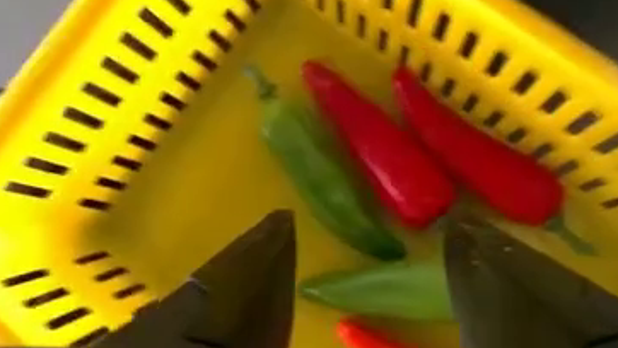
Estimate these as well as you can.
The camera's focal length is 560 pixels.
Measured from the fingertips, the yellow basket located at (101, 156) is 8cm away.
